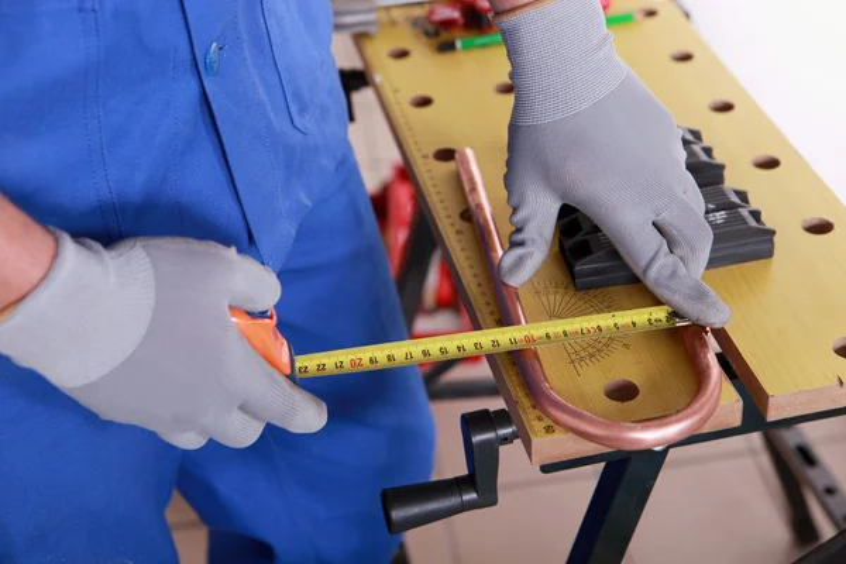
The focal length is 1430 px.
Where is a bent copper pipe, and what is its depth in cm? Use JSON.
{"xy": [540, 379], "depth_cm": 83.5}
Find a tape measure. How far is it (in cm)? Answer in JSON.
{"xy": [482, 343], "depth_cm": 85.2}
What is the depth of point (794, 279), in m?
0.896
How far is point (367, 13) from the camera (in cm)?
117.4
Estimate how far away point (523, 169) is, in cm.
88.1
